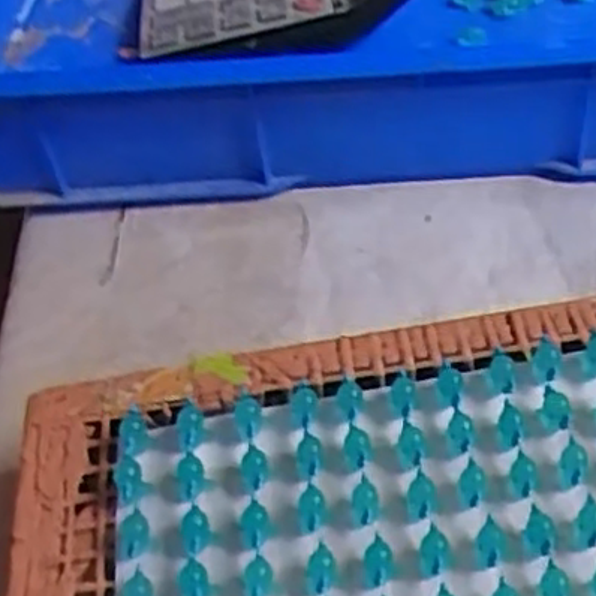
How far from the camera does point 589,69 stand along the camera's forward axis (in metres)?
0.482

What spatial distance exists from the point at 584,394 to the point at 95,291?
10.70 inches

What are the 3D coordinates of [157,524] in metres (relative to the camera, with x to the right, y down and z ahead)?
(-0.052, 0.085, 0.364)

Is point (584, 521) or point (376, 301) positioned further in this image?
point (376, 301)

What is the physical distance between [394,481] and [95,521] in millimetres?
115

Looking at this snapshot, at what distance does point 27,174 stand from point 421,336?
0.278 m

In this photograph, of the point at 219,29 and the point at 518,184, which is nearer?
the point at 518,184

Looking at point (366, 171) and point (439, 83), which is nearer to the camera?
point (439, 83)

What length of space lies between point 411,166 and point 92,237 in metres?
0.185

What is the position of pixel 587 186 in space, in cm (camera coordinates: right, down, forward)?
(16.7, -6.4, 54.6)

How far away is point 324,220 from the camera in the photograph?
0.549 metres

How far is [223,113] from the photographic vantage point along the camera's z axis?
1.705ft

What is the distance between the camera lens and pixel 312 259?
0.537 meters

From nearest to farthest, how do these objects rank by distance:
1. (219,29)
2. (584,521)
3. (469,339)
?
1. (584,521)
2. (469,339)
3. (219,29)

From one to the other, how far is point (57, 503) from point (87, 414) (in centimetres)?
4.2

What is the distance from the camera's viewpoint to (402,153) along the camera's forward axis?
539mm

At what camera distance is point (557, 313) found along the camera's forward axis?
1.331 feet

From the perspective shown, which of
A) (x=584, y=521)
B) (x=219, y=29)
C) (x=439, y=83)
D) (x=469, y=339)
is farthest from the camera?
(x=219, y=29)

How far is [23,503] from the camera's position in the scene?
37.5 centimetres

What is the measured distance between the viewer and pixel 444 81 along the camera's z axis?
495mm

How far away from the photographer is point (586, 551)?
341mm

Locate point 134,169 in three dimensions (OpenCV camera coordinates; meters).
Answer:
(-0.091, -0.072, 0.550)

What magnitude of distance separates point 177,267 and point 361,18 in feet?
0.693
